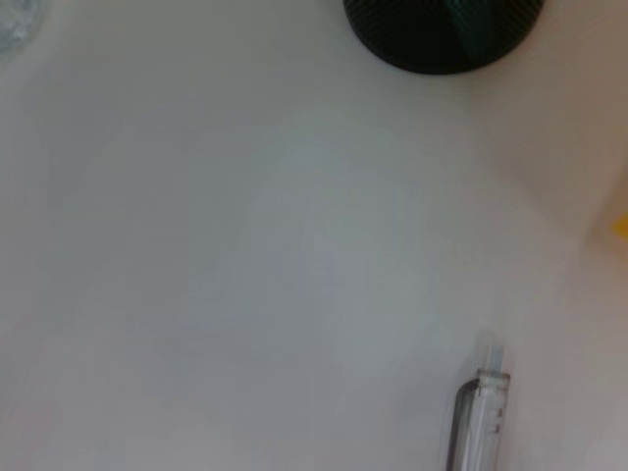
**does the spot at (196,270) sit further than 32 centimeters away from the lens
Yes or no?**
No.

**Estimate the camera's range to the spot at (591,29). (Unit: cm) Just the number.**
22.2

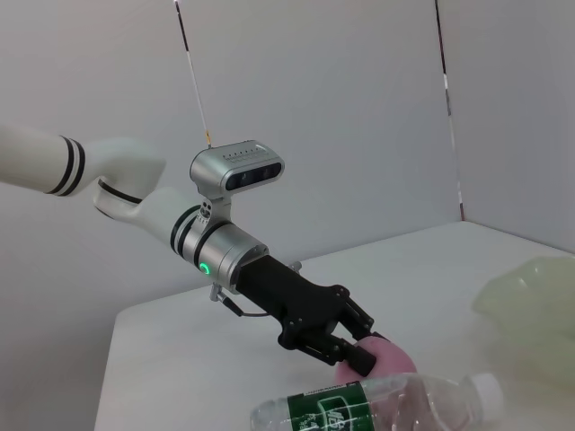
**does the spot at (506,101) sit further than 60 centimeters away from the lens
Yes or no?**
Yes.

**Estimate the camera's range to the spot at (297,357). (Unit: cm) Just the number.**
56.7

